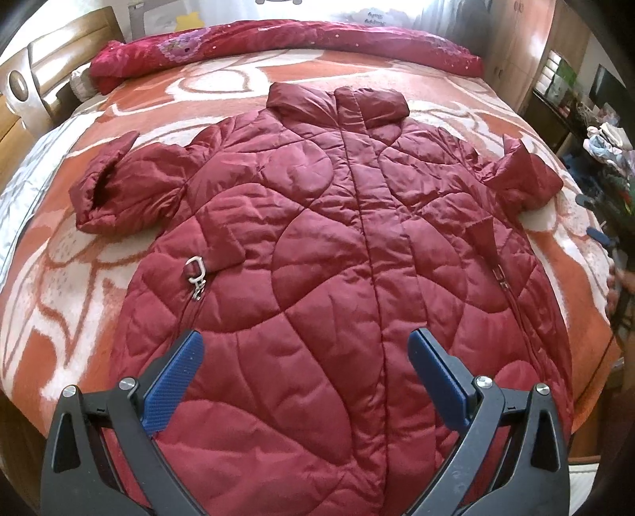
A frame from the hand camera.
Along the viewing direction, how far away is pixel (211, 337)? That's 17.1 cm.
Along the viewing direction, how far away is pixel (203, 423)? That's 13.7 cm.
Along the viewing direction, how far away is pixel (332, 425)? That's 14.3 cm.
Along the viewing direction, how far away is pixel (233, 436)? That's 13.5 cm.
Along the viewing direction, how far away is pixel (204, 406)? That's 14.5 cm.
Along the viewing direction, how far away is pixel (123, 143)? That's 30.0 cm.
